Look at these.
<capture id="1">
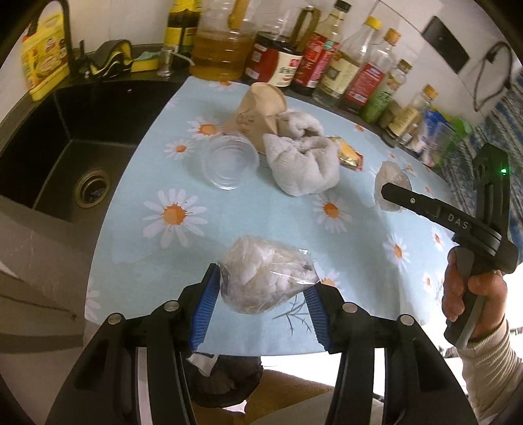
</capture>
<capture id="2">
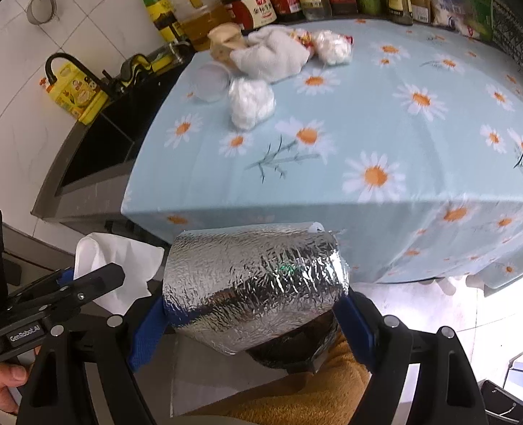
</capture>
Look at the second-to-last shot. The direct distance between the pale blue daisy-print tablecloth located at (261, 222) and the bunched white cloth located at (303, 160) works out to 7.8 cm.
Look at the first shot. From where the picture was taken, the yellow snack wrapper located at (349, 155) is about 28.7 cm away.
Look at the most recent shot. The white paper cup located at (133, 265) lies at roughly 15.5 cm from the camera.
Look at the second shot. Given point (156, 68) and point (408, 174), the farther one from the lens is point (156, 68).
